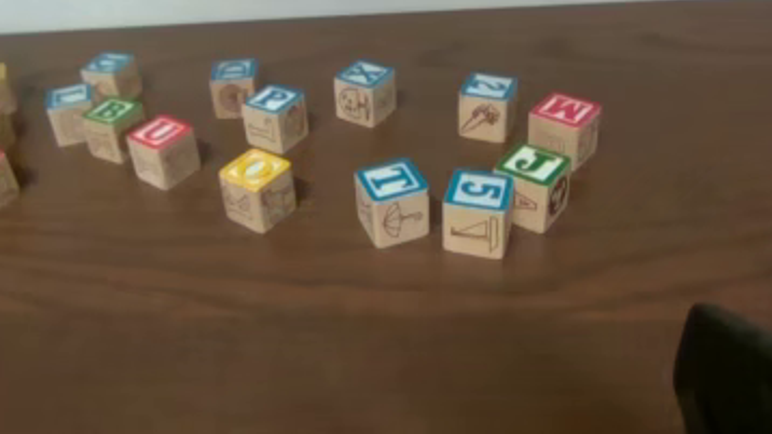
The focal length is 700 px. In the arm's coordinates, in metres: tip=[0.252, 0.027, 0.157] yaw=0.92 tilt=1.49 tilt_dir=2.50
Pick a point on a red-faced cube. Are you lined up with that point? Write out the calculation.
Red-faced cube: pixel (164, 150)
Going straight down, the gripper lands: below the image
Gap right in the image ≈ -0.101 m
Gap up in the image ≈ 0.286 m
Image right, in the arm's axes = (cos(yaw), sin(yaw)) = (cos(0.92), sin(0.92)) = (0.606, 0.796)
Image up, in the arm's axes = (-sin(yaw), cos(yaw)) = (-0.796, 0.606)
Move = gap right × image right + gap up × image up = -0.101 × (0.606, 0.796) + 0.286 × (-0.796, 0.606) = (-0.289, 0.093) m
Target = tip + move = (0.252, 0.027) + (-0.289, 0.093) = (-0.037, 0.120) m
Length of the move = √((-0.289)² + 0.093²) = 0.304 m
Lined up (within 0.02 m)? 0.304 ≥ 0.02, so no
